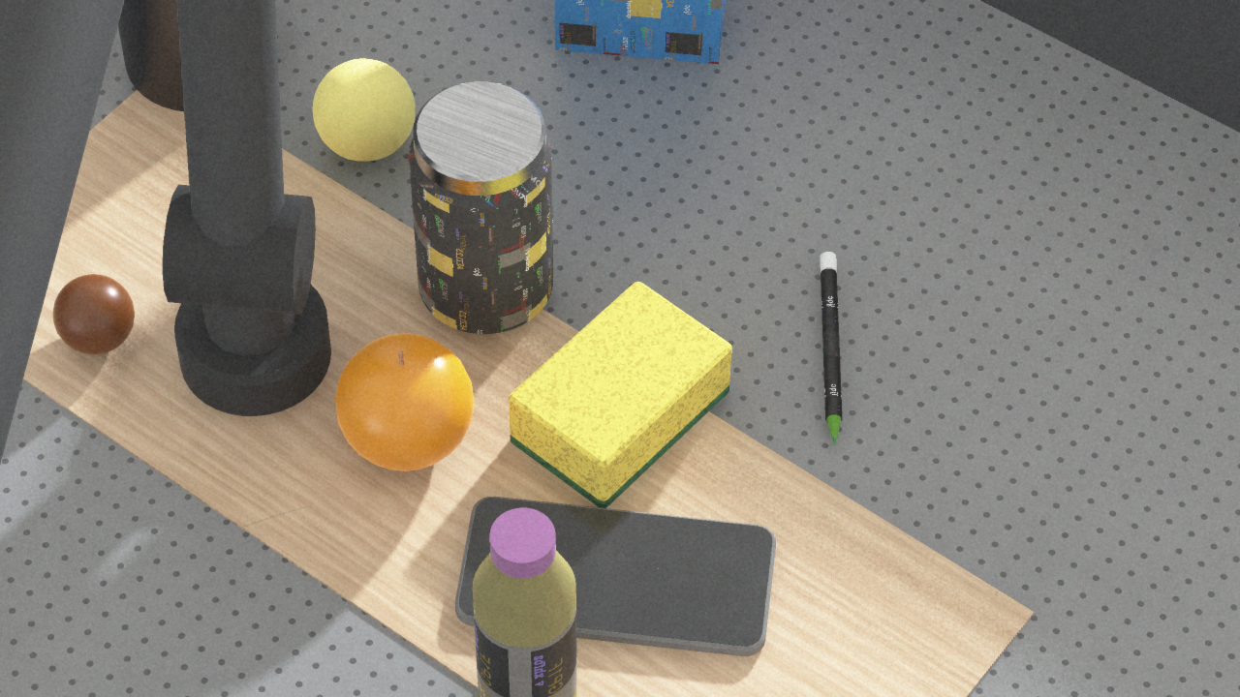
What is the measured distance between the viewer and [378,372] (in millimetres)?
1524

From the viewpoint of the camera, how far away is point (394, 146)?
5.479ft

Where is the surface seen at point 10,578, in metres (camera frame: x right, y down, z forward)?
(-0.309, 0.116, 1.526)

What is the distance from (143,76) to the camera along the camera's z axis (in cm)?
170.2

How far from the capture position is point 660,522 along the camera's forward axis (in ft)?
5.05

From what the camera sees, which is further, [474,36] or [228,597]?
[474,36]

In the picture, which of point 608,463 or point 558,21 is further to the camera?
point 558,21

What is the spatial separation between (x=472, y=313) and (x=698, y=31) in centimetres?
23.6

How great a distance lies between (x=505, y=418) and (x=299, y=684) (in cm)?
18.8

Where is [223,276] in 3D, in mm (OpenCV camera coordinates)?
(-198, -36, 1506)

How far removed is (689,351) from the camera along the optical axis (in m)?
1.56

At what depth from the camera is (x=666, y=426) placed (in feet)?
5.10

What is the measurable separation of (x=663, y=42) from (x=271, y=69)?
34.0 cm

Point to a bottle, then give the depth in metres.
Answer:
(525, 611), 1.385 metres

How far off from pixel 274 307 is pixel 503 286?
5.08 inches

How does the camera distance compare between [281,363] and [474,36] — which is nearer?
[281,363]

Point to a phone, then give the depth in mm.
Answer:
(648,575), 1519 mm

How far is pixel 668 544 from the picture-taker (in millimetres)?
1530

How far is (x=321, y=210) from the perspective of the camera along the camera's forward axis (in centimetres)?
166.9
